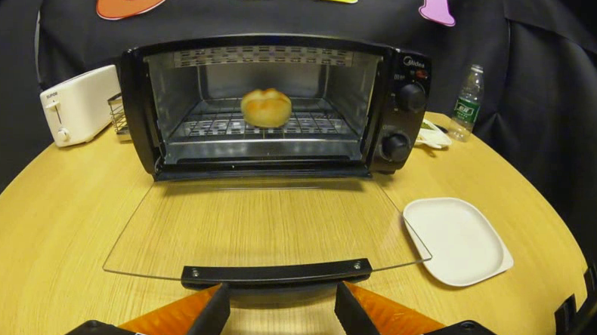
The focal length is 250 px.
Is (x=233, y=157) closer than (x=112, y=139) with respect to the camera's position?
Yes

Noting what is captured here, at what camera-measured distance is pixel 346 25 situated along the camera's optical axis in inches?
20.60

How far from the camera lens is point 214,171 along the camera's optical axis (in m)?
0.271

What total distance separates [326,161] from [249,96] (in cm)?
13.5

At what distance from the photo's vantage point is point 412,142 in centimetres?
27.3

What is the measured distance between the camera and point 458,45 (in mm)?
571

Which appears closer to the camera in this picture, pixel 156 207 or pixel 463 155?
pixel 156 207

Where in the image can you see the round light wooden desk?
[57, 212]

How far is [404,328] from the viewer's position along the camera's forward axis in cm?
7.7

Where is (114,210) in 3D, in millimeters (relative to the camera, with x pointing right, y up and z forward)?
(-222, -55, 225)

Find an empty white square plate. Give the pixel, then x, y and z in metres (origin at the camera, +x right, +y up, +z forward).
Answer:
[457, 241], at (0.177, -0.087, 0.213)

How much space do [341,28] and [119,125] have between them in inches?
22.77

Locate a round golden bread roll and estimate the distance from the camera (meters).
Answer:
(266, 107), 0.291 meters

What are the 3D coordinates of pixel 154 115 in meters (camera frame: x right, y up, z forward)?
(-0.158, 0.070, 0.229)

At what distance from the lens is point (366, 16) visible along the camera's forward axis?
1.673 ft

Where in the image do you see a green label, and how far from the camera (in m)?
(468,103), 0.407 m

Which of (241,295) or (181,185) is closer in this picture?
(241,295)

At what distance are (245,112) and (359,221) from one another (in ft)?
0.662

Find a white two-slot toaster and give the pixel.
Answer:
(75,105)

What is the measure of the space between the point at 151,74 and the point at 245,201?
0.631 feet

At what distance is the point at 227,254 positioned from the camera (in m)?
0.196

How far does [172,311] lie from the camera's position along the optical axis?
3.52 inches
